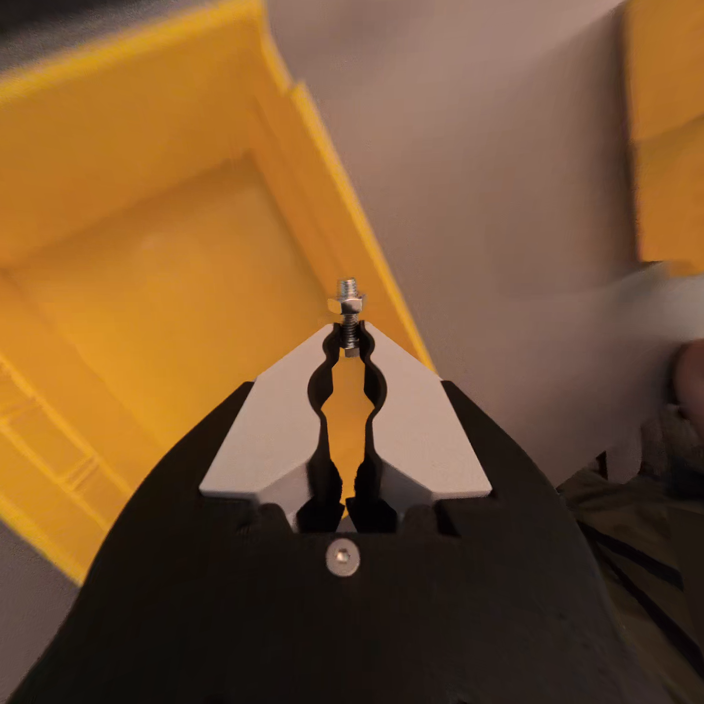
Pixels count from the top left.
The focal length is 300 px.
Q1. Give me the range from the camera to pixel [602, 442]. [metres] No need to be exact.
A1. 0.40 metres

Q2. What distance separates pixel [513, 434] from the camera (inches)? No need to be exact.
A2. 14 inches

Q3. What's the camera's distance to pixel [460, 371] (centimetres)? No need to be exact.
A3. 32 centimetres

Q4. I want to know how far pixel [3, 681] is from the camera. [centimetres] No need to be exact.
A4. 24 centimetres

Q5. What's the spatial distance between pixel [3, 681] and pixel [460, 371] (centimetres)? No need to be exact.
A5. 47 centimetres

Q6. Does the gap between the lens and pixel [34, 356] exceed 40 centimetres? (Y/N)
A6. N

